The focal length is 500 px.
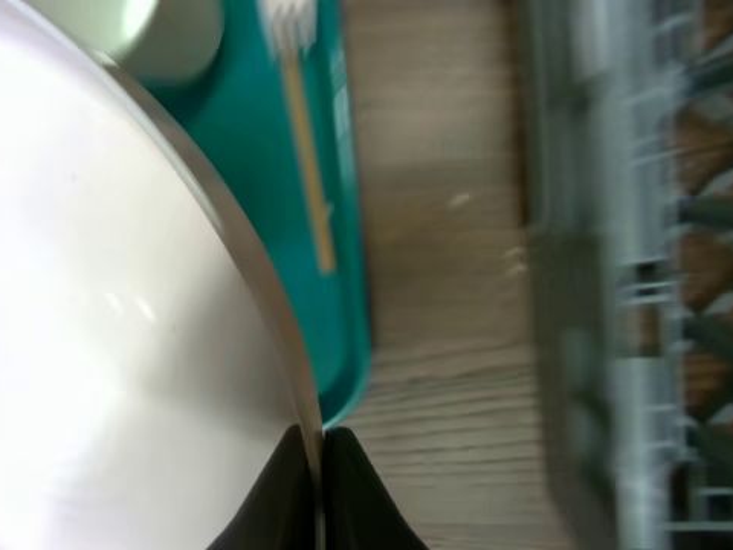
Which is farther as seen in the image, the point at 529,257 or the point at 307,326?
the point at 307,326

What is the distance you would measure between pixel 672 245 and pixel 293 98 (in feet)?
0.628

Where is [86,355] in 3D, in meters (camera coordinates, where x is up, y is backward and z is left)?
(-0.021, -0.120, 0.072)

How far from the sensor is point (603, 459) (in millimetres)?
193

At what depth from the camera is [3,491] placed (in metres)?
0.133

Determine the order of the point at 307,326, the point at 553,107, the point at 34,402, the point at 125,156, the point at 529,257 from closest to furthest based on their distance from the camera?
the point at 125,156, the point at 34,402, the point at 553,107, the point at 529,257, the point at 307,326

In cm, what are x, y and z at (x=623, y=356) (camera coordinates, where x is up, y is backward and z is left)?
(-2.5, -15.7, -7.7)

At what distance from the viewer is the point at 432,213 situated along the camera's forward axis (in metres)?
0.255

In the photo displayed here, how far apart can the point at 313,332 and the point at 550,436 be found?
0.131m

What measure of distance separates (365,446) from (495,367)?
85mm

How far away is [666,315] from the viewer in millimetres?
241

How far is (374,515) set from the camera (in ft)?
0.201

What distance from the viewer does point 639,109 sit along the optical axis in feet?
0.471

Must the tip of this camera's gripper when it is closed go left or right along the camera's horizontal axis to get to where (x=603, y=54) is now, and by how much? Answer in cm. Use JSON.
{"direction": "right", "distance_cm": 7.4}

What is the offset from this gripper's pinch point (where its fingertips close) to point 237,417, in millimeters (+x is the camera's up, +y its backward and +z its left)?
(1, -19, 21)

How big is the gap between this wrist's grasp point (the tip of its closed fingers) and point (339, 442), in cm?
1.4

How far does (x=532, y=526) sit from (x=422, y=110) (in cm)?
23.1

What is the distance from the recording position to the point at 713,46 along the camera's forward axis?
0.718 ft

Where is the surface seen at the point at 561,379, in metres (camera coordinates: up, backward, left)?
(-0.045, -0.223, -0.084)

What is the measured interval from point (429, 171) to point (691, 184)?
11.6 centimetres

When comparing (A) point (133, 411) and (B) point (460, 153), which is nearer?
(A) point (133, 411)

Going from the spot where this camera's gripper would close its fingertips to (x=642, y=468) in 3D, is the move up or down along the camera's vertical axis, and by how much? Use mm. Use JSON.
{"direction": "down", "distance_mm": 26}

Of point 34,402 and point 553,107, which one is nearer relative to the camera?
point 34,402

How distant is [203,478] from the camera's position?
0.391 ft

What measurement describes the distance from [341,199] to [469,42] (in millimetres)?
95

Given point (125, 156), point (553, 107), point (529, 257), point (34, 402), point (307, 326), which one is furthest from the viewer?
point (307, 326)

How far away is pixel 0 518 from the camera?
134 mm
